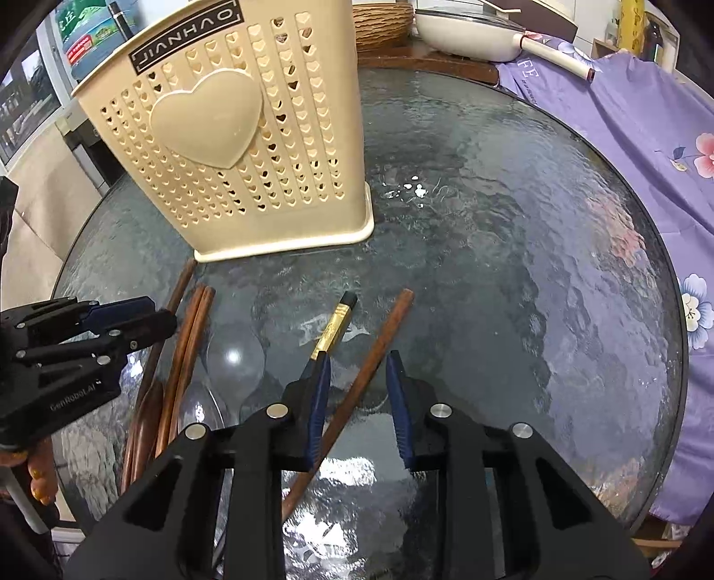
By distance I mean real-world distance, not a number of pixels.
distance from the spot at column 136, row 374 to the spot at column 355, row 181: 0.194 m
distance from camera to the spot at column 172, row 372: 0.133 m
more distant: the spot at column 413, row 75 or the spot at column 355, row 181: the spot at column 413, row 75
the spot at column 172, row 311-the spot at column 417, row 130 closer to camera: the spot at column 172, row 311
camera depth of the spot at column 229, row 234: 0.163 m
the spot at column 136, row 374 z-depth: 0.141 m
